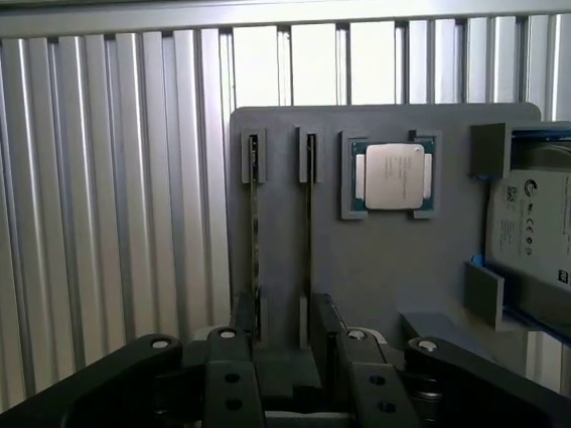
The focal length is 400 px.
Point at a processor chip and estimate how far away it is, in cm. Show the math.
Pixel: (395, 166)
Edges: (396, 144), (396, 208)
Size in the image = 208 - 144 = 64 px
Real size ≈ 4.1 cm
Distance = focal length × real size / size in the image = 400 × 4.1 / 64 = 25.6 cm
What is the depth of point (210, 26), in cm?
27.1
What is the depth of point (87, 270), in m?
0.288
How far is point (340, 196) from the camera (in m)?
0.269
